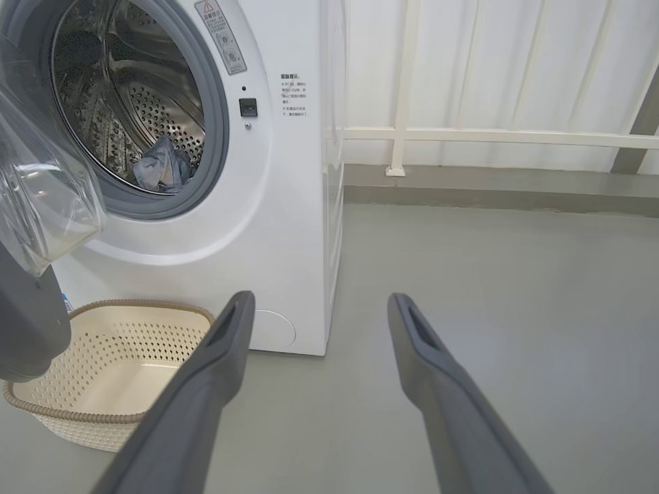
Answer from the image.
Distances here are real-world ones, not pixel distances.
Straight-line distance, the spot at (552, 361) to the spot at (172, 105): 86.1 centimeters.
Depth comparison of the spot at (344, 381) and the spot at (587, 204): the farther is the spot at (587, 204).
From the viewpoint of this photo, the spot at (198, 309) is 54.9 centimeters away.
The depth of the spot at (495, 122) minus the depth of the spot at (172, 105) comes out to 45.6 centimeters.
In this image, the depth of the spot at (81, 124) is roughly 54.6 centimeters.
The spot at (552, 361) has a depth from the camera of 60.4 centimeters.
